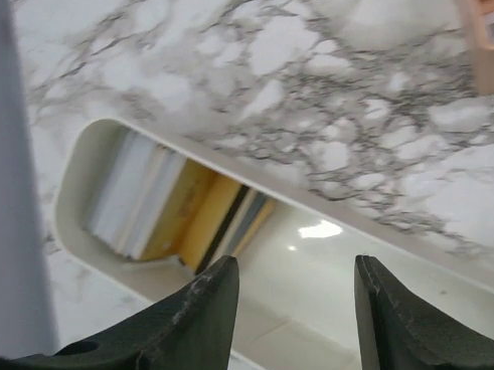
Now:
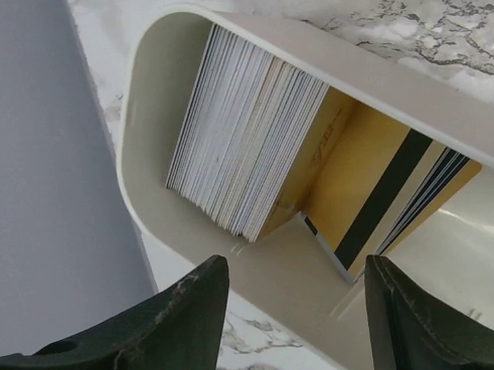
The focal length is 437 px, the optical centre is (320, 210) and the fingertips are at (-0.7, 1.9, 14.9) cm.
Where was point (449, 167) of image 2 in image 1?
[254, 209]
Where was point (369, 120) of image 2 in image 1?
[218, 188]
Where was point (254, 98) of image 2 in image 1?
[144, 169]
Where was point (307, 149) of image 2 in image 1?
[175, 199]
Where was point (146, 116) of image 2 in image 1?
[76, 179]
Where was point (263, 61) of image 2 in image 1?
[150, 148]
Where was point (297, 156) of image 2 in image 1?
[168, 202]
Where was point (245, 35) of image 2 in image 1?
[144, 132]
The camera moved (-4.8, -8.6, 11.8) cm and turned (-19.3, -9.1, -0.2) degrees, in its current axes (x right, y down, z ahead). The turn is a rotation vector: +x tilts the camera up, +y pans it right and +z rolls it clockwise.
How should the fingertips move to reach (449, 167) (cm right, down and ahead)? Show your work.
In image 1: (254, 209)
Lens distortion: small
With the camera's turn undone = (254, 209) rotated by (19.3, 9.1, 0.2) degrees = (323, 56)
Disparity in x = 323 − 449 = -126 px
Pixels from centre = 323 − 320 = 3 px
Depth = (focal length × move right − pixels from centre × move ahead) / disparity = (437 × (-4.8) − 3 × 11.8) / (-126) = (-2097.6 − 35.4) / (-126) = -2133 / (-126) = 16.9 cm
Right of the camera = (x − centre x) × depth / focal length = (449 − 320) × 16.9 / 437 = 5.0 cm
Down from the camera = (y − centre y) × depth / focal length = (167 − 210) × 16.9 / 437 = -1.7 cm
From the fingertips = (right, down, depth) − fingertips = (5.0, -1.7, 16.9) − (-0.7, 1.9, 14.9) = (5.7, -3.6, 2.0) cm
Would closing now pinch that exact spot? no
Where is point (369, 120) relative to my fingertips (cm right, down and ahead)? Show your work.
In image 1: (218, 188)
Lens distortion: small
With the camera's turn undone = (218, 188) rotated by (19.3, 9.1, 0.2) degrees = (285, 34)
Disparity in y = 34 − 120 = -86 px
Pixels from centre = 34 − 210 = -176 px
Depth = (focal length × move down − pixels from centre × move ahead) / disparity = (437 × (-8.6) − (-176) × 11.8) / (-86) = (-3758.2 − (-2076.8)) / (-86) = -1681.4 / (-86) = 19.6 cm
Right of the camera = (x − centre x) × depth / focal length = (369 − 320) × 19.6 / 437 = 2.2 cm
Down from the camera = (y − centre y) × depth / focal length = (120 − 210) × 19.6 / 437 = -4.0 cm
From the fingertips = (right, down, depth) − fingertips = (2.2, -4.0, 19.6) − (-0.7, 1.9, 14.9) = (2.9, -5.9, 4.7) cm
Would closing now pinch that exact spot? no
